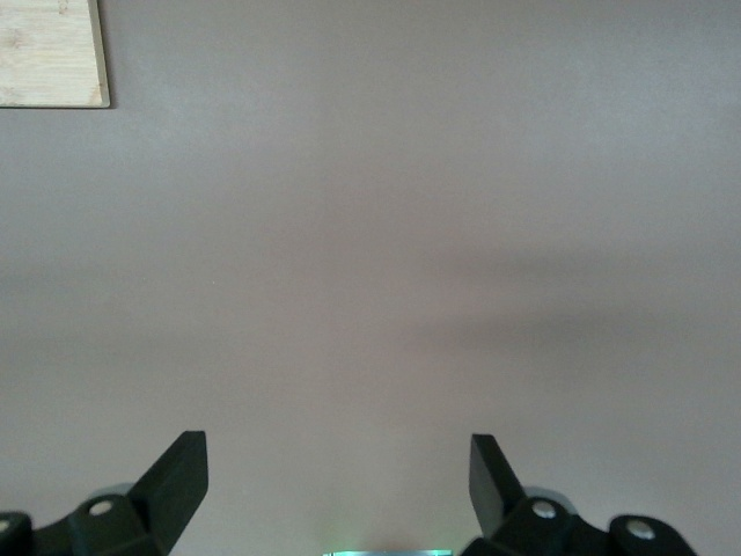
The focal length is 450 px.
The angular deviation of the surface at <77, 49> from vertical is 88°.
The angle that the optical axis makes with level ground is 76°.
